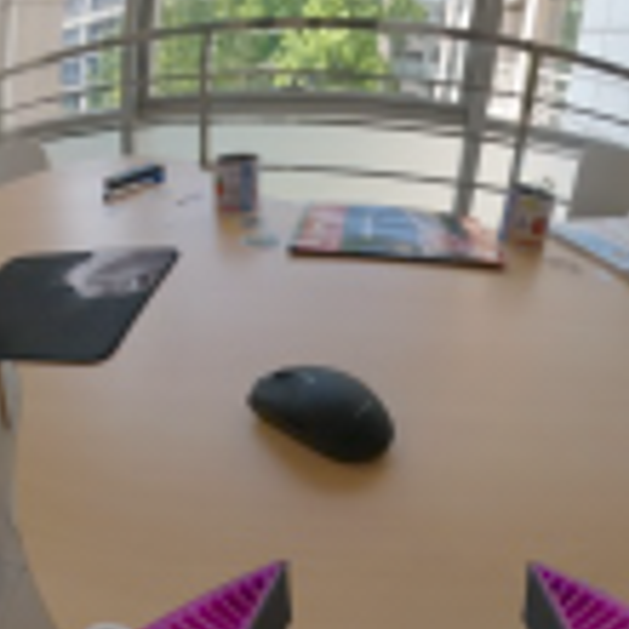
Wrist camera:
**Question:** The spot at <443, 54> vs the spot at <260, 466>, which is nearer the lens?
**Answer:** spot at <260, 466>

**Question:** Need to know the nearer one: the spot at <77, 466> or the spot at <466, 37>.
**Answer:** spot at <77, 466>

**Question:** depth from camera for the spot at <494, 328>
Measure in cm. Just the number.
**Answer:** 47.8

**Question:** Work out how far the spot at <506, 380> is from the camera's viewpoint. Measure in cm. Just the number.
**Answer:** 40.6

**Question:** How far from the camera would you say the spot at <568, 357> is in cm? Just the number.
**Answer:** 43.7

**Question:** I need the actual distance from the spot at <77, 466> to the spot at <494, 328>, not the on-screen one. Measure in cm. Just the number.
**Answer:** 39.8

